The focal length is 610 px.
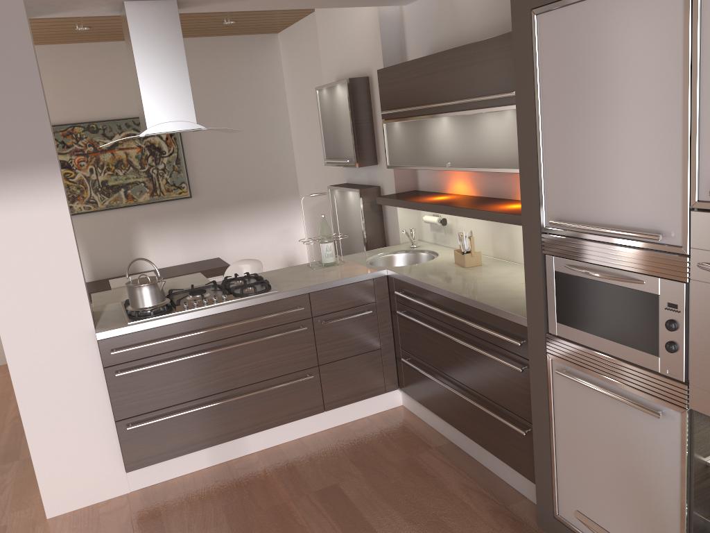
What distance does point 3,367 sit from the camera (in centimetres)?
547

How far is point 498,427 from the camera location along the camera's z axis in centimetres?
283

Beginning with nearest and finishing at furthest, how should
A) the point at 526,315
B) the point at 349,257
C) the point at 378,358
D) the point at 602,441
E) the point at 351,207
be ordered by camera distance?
the point at 602,441 < the point at 526,315 < the point at 378,358 < the point at 349,257 < the point at 351,207

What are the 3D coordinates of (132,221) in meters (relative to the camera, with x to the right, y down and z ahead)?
(-2.10, -0.43, 5.80)

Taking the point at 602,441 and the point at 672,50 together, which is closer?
the point at 672,50

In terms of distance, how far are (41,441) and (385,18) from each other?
313 centimetres

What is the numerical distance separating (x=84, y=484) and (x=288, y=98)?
4208mm

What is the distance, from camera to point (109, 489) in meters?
3.18

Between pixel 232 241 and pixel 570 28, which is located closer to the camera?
pixel 570 28

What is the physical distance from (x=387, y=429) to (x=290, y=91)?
375 centimetres

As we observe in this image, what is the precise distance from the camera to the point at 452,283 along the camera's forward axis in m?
3.12

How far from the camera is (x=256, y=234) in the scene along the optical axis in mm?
6325

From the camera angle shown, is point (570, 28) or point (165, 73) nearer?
point (570, 28)

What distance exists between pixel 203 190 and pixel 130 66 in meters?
2.90

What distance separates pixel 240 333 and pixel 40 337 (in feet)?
3.13

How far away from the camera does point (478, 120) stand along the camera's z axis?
2930mm

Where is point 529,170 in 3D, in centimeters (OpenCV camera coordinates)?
(63, -35, 223)

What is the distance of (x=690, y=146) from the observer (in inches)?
64.7

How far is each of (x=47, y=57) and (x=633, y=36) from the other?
16.7 ft

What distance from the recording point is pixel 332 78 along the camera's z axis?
475 cm

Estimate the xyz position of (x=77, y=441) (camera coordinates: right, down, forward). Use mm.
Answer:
(-1392, 874, 3081)

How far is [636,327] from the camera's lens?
1.92 m

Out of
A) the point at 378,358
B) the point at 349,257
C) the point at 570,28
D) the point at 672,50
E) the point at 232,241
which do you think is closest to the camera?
the point at 672,50
